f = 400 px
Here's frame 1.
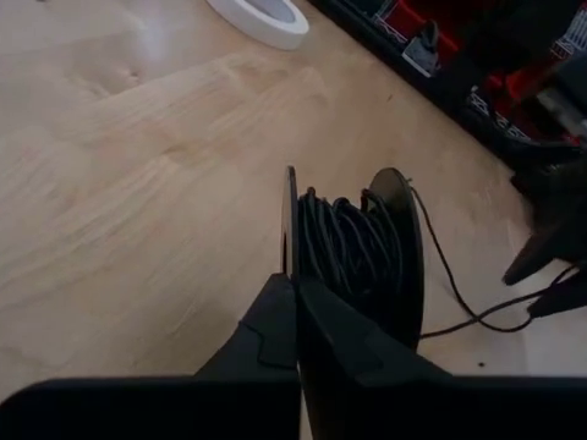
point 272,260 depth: 20.0 cm
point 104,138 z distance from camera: 18.6 cm
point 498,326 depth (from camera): 28.5 cm
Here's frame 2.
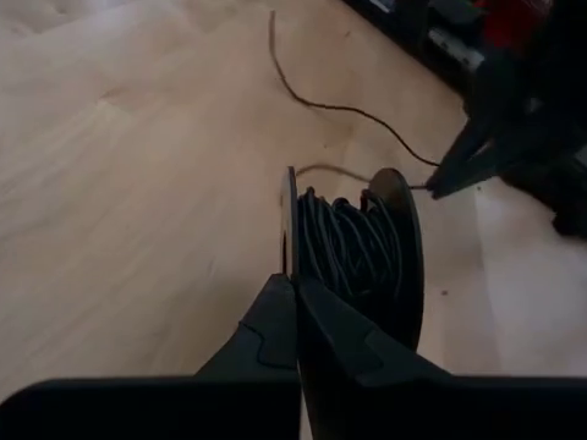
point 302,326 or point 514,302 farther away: point 514,302
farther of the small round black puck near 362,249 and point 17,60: point 17,60
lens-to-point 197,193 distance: 18.2 cm
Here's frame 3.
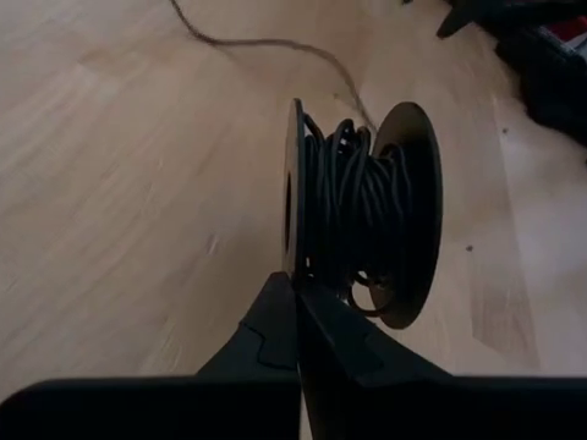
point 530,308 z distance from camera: 22.9 cm
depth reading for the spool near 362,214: 11.8 cm
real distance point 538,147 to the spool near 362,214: 33.4 cm
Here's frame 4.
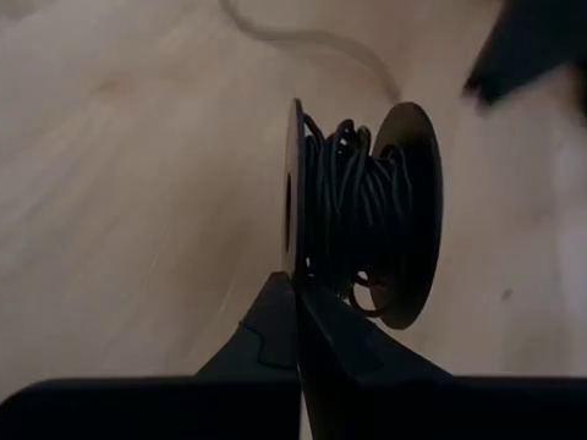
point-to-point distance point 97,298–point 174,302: 2.5 cm
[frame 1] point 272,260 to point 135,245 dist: 6.9 cm
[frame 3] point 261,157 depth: 18.9 cm
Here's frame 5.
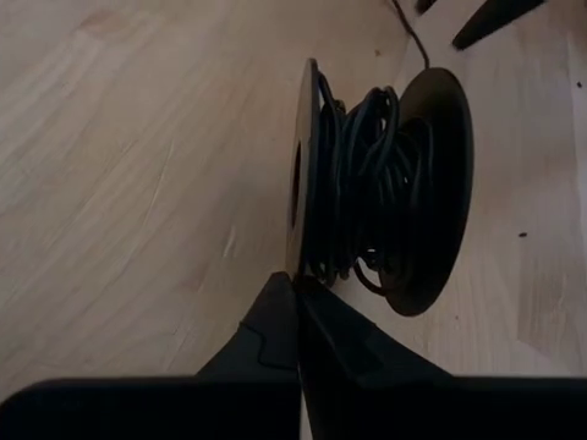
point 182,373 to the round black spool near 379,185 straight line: 7.6 cm
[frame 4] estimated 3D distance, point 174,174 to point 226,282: 4.9 cm
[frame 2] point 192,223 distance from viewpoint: 16.9 cm
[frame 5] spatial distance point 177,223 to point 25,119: 5.9 cm
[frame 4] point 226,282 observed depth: 14.5 cm
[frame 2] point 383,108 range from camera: 38.0 cm
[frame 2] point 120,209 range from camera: 15.2 cm
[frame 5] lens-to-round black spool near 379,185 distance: 10.3 cm
